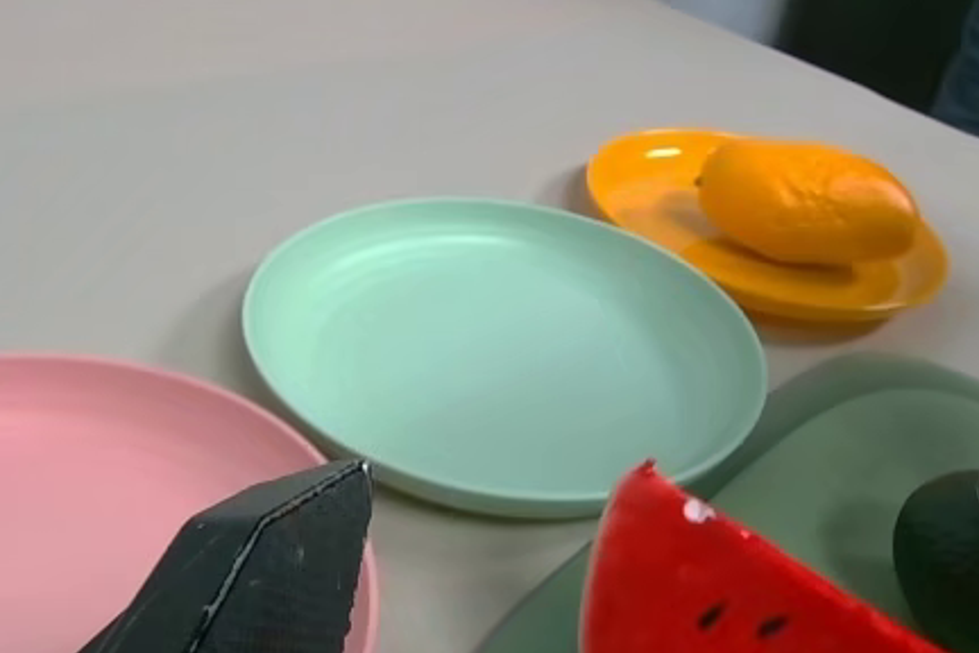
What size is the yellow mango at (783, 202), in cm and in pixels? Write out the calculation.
True span ≈ 11.0 cm
Edges: (695, 194), (920, 216)
Span in pixels = √((920 − 695)² + (216 − 194)²) = 226 px
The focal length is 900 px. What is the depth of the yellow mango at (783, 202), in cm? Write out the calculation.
Depth = focal length × true span ÷ span in pixels = 900 × 11.0 ÷ 226 = 43.8 cm
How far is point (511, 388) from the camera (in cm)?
32.5
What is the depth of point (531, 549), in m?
0.267
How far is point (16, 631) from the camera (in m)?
0.215
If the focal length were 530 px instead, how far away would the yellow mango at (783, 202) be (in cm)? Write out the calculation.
Depth = focal length × true span ÷ span in pixels = 530 × 11.0 ÷ 226 = 25.8 cm
